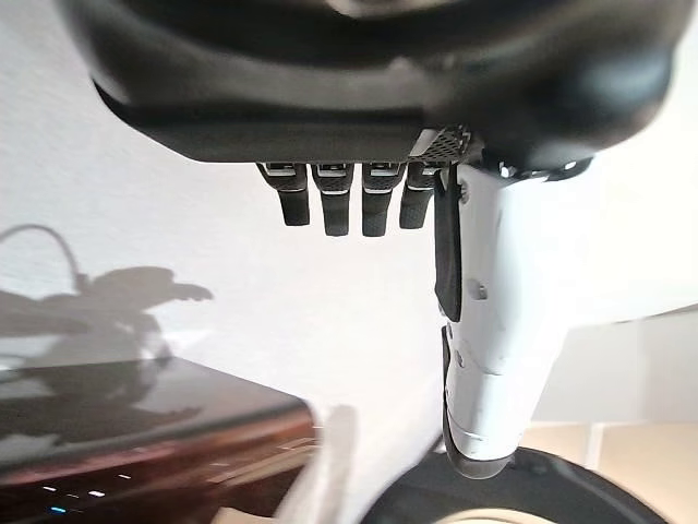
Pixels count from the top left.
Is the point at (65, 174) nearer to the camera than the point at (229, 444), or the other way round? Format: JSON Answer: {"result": "point at (229, 444)"}
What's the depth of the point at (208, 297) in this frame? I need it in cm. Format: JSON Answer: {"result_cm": 60.1}
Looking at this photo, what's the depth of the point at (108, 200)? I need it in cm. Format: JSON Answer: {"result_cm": 52.0}
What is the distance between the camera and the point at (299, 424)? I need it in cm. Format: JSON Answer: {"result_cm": 27.5}
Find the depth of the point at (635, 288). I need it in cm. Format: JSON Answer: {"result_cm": 123.6}
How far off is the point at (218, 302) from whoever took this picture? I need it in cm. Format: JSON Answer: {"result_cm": 61.0}
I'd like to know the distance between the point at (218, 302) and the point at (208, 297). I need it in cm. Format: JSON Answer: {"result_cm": 1.9}
